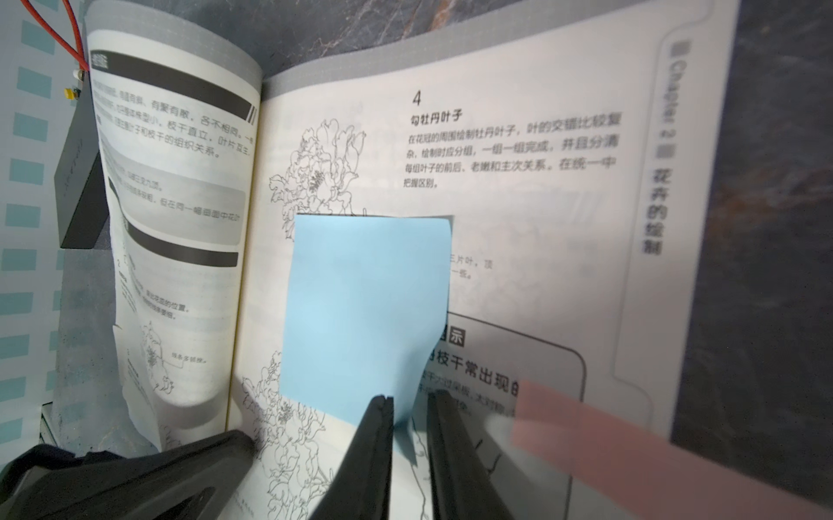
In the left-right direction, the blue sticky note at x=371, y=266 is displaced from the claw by 1.6 cm to the left.
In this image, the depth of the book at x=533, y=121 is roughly 8.5 cm.
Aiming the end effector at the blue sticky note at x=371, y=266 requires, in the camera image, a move up.
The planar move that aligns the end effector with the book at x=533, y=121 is 3.5 cm to the right and 8.2 cm up.
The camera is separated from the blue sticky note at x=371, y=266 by 11.2 cm.
